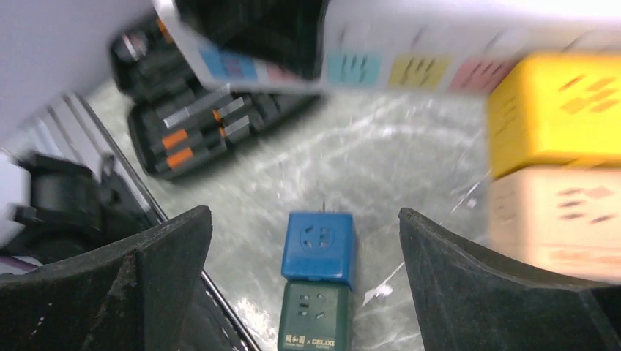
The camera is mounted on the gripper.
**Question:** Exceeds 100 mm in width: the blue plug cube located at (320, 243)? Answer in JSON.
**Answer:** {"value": false}

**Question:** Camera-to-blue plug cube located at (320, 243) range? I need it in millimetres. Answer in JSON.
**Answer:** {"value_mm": 278}

